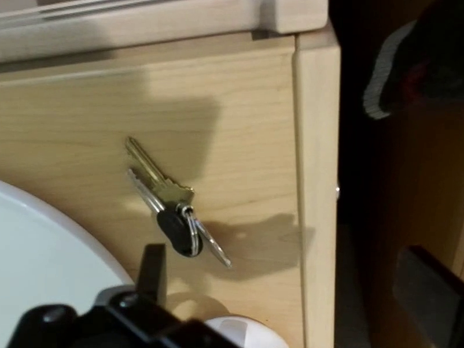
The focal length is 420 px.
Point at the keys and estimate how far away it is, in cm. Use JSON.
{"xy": [178, 214], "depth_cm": 23.5}
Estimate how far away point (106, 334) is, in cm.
11.1
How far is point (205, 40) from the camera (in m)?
0.20
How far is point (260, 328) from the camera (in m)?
0.28
